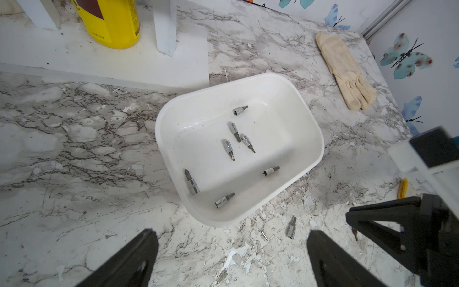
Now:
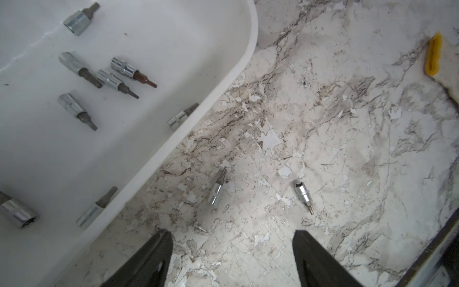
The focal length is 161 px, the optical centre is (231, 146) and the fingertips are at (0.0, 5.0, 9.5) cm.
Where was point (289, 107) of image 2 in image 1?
[320, 187]
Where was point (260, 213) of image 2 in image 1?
[296, 242]
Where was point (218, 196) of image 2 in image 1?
[277, 221]
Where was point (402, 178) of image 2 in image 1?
[381, 260]
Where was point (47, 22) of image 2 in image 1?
[228, 107]
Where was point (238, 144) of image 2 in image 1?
[291, 196]
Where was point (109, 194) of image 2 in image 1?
[231, 195]
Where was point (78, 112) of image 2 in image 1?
[230, 150]
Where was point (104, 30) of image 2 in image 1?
[246, 117]
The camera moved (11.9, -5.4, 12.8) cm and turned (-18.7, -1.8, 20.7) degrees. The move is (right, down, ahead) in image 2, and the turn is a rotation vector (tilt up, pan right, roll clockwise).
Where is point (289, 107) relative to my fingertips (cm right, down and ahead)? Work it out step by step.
In image 1: (320, 187)
Lens distortion: small
Corrected for the turn = (320, 187) rotated by (18.7, 1.8, -20.7) degrees = (326, 99)
Shift in x = 326 - 289 = 37 px
Pixels from centre = 326 - 231 = 95 px
Depth = (focal length * move right - pixels from centre * move ahead) / shift = (161 * 11.9 - 95 * 12.8) / 37 = (1915.9 - 1216) / 37 = 699.9 / 37 = 18.9 cm
Right of the camera ~ 6.8 cm
Down from the camera ~ -4.2 cm
Offset = (right, down, depth) - fingertips = (6.8, -4.2, 18.9) - (0.0, 5.0, 9.5) = (6.8, -9.2, 9.4) cm
Would the fingertips close on that exact spot? no
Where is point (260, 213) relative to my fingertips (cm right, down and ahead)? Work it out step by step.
In image 1: (296, 242)
Lens distortion: small
Corrected for the turn = (296, 242) rotated by (18.7, 1.8, -20.7) degrees = (313, 156)
Shift in y = 156 - 213 = -57 px
Pixels from centre = 156 - 146 = 10 px
Depth = (focal length * move down - pixels from centre * move ahead) / shift = (161 * (-5.4) - 10 * 12.8) / (-57) = (-869.4 - 128) / (-57) = -997.4 / (-57) = 17.5 cm
Right of the camera ~ 3.1 cm
Down from the camera ~ 6.8 cm
Offset = (right, down, depth) - fingertips = (3.1, 6.8, 17.5) - (0.0, 5.0, 9.5) = (3.1, 1.8, 8.0) cm
Would the fingertips close on that exact spot? no
